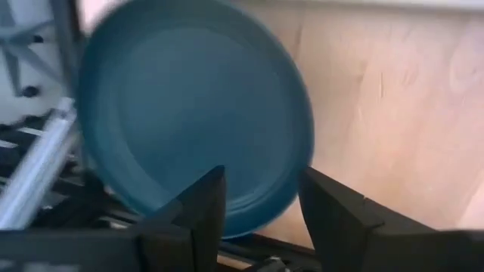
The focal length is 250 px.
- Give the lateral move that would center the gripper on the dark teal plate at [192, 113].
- left: 2.0 in
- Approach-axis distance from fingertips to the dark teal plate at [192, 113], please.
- approximately 3.7 in
